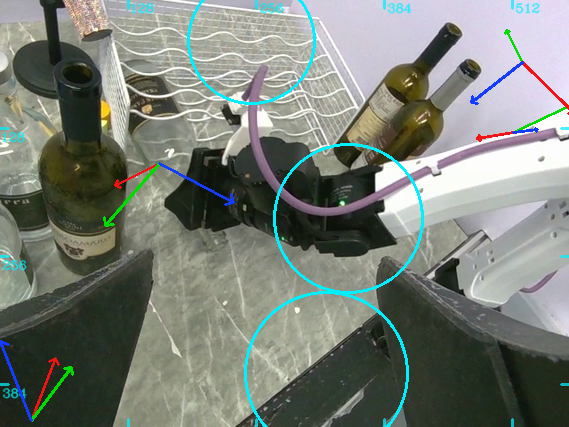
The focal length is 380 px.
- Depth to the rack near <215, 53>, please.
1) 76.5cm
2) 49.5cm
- 1) 76.5cm
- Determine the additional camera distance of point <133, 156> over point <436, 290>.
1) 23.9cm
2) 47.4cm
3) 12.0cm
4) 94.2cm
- 2) 47.4cm
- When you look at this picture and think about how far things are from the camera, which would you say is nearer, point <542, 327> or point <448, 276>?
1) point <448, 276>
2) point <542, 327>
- 1) point <448, 276>
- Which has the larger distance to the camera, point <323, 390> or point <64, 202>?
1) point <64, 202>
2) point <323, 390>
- 2) point <323, 390>
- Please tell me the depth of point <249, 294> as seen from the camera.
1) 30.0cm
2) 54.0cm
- 2) 54.0cm
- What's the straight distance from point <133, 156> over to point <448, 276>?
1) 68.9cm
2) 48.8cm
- 2) 48.8cm
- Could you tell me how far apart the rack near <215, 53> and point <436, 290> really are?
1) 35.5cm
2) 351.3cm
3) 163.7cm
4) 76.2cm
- 4) 76.2cm
